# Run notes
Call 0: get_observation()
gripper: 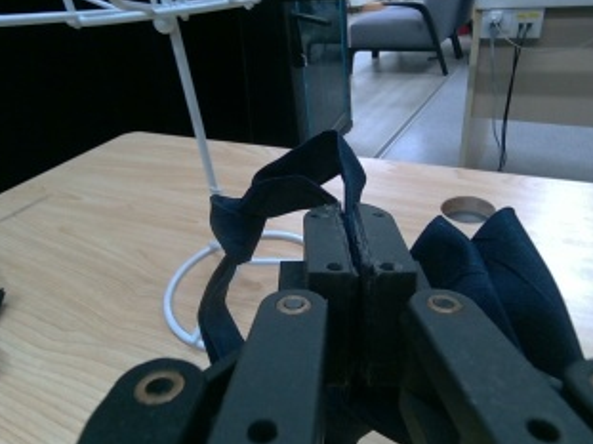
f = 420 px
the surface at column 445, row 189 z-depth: 0.411 meters
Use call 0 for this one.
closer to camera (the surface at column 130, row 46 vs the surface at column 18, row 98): The surface at column 18, row 98
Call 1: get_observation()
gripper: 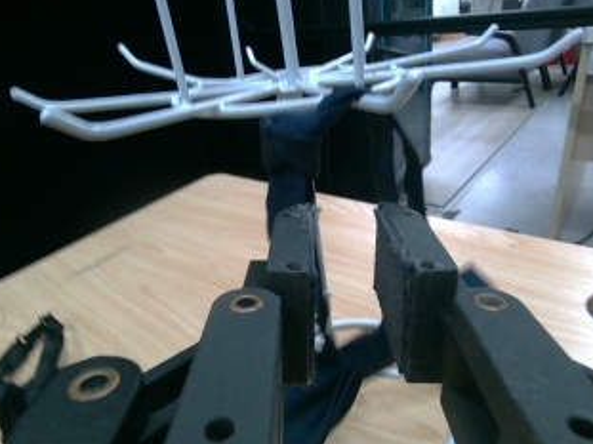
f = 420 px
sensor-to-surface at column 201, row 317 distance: 0.363 meters
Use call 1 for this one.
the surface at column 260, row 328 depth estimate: 0.065 meters
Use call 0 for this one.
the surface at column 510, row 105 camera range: 1.313 meters
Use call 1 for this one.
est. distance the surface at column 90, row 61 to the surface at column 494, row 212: 1.507 meters
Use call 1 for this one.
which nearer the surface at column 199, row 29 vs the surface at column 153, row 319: The surface at column 153, row 319
